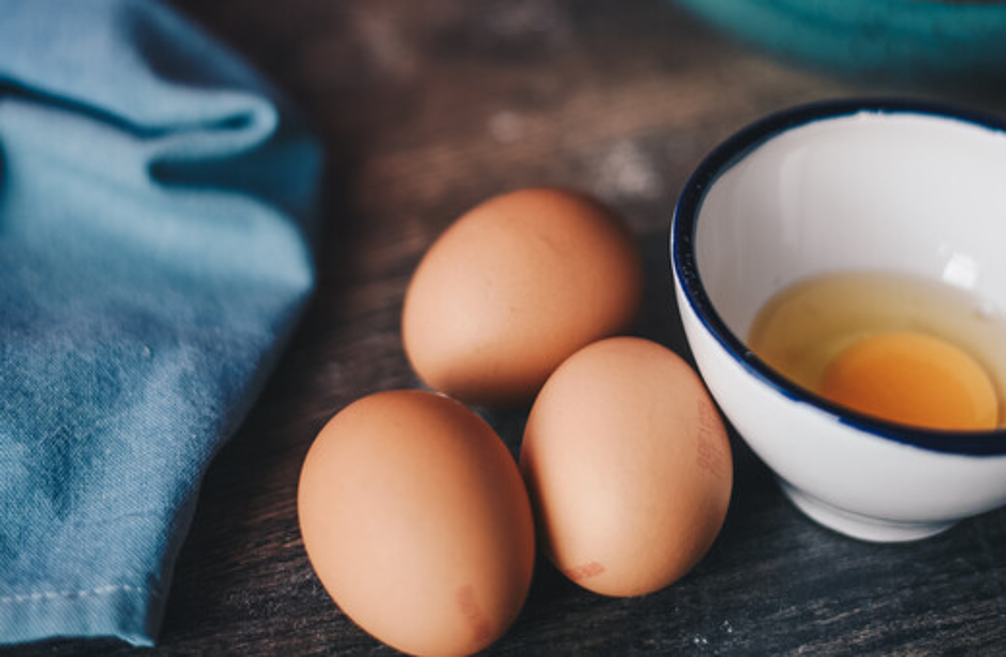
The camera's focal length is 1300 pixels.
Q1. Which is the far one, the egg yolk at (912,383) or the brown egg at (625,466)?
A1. The egg yolk

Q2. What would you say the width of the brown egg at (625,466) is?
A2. 4.2cm

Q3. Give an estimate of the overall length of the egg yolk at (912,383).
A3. 4.0cm

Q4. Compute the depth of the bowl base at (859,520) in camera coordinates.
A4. 28.0cm

